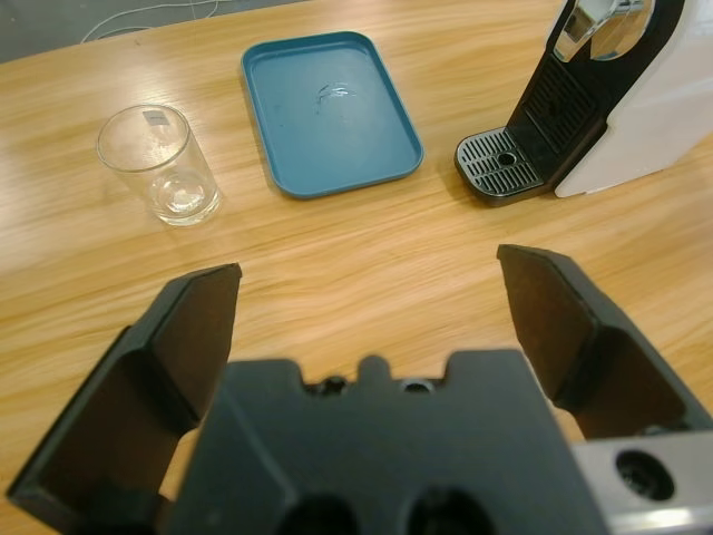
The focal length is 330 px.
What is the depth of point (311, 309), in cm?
30.6
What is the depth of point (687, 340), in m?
0.32
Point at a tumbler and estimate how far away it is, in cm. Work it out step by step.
Pixel: (159, 167)
Endpoints: (134, 192), (193, 135)
Size in the image = √((193 − 134)² + (192 − 135)²) = 82 px
Actual size ≈ 6.8 cm
Distance = focal length × actual size / size in the image = 330 × 6.8 / 82 = 27.4 cm
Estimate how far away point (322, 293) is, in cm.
31.2
